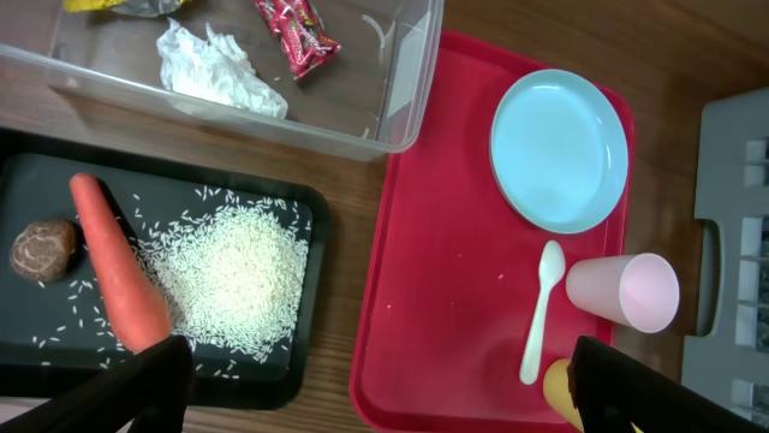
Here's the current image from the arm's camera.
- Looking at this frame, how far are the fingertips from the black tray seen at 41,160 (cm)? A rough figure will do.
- 36 cm
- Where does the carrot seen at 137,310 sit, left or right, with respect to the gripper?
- Left
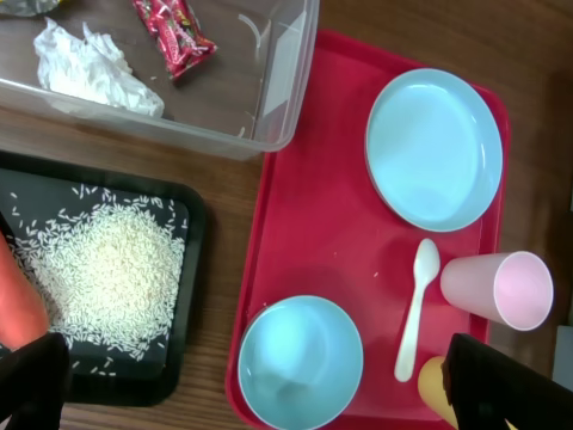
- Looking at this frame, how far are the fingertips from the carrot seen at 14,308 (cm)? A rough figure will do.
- 27 cm
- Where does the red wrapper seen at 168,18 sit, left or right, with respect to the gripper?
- Left
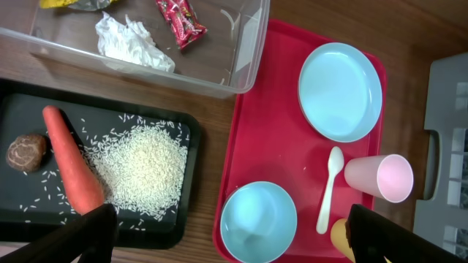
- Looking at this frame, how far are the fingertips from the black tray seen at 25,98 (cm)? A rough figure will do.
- 36 cm
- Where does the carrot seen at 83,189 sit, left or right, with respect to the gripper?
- Left
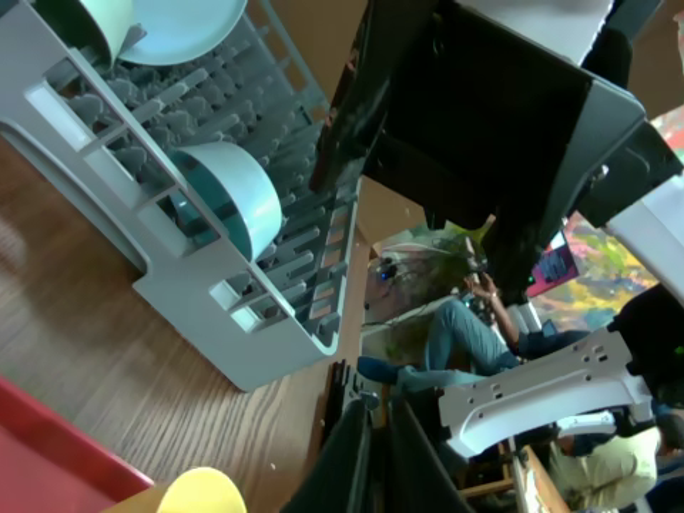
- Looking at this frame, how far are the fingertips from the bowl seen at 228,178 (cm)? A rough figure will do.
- 30 cm
